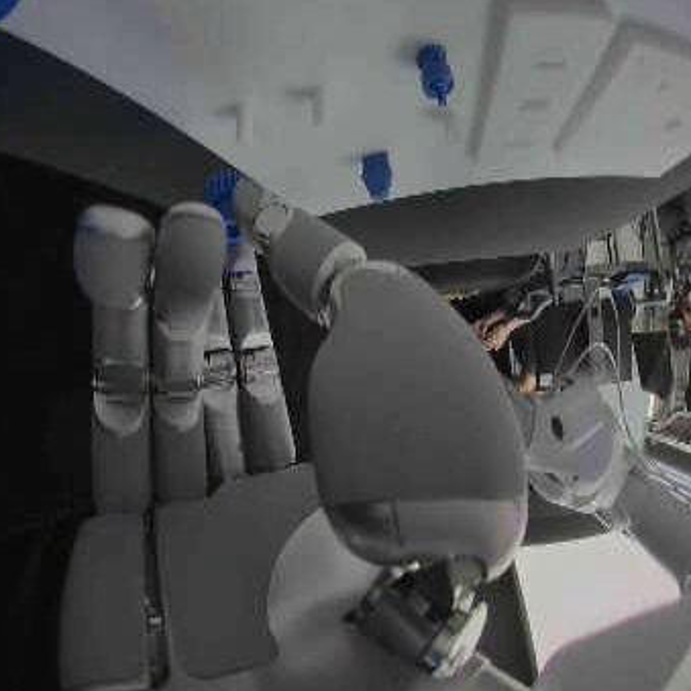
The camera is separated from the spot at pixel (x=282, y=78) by 10 centimetres.
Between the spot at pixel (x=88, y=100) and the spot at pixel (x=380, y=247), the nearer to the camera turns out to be the spot at pixel (x=88, y=100).
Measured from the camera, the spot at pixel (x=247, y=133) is 11 centimetres away.
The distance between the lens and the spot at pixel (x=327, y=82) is 11 centimetres.
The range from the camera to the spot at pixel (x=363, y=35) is 8 centimetres.
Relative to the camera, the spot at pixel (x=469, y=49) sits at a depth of 9 centimetres.
